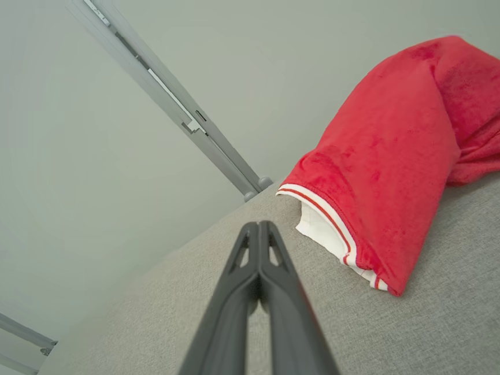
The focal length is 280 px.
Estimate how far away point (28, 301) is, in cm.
91.2
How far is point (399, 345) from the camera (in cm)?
18.8
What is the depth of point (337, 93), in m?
0.701
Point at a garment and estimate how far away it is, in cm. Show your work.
Pixel: (423, 132)
Edge pixels: (339, 257), (493, 57)
Apparent span = sqrt((493 - 339)**2 + (257 - 57)**2) = 252 px
Real span ~ 20.5 cm
Distance from the camera = focal length * real span / apparent span = 280 * 20.5 / 252 = 22.8 cm
